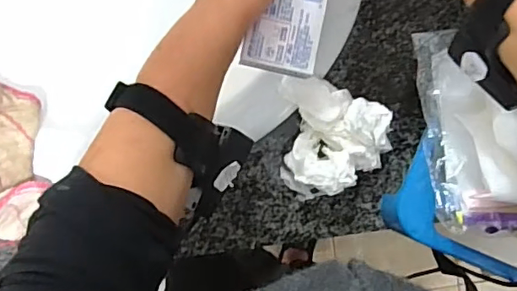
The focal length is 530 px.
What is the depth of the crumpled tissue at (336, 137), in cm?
49.3
